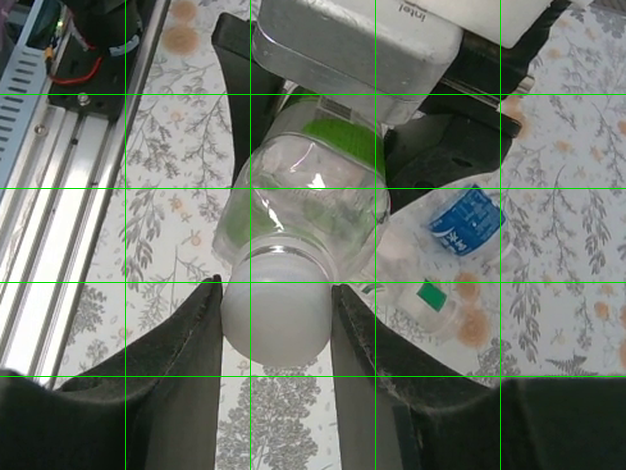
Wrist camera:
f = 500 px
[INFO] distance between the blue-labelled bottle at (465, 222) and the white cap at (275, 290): 39 centimeters
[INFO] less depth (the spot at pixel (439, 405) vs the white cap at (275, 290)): The spot at pixel (439, 405)
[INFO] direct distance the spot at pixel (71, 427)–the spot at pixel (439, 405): 4 centimeters
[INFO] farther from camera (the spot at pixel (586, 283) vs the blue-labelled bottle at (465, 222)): The spot at pixel (586, 283)
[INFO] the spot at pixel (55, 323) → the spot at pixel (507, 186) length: 50 centimeters
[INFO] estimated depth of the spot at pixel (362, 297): 51 centimeters
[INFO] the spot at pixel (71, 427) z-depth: 4 centimeters
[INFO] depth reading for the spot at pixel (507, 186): 59 centimeters
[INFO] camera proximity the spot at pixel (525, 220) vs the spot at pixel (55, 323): The spot at pixel (55, 323)
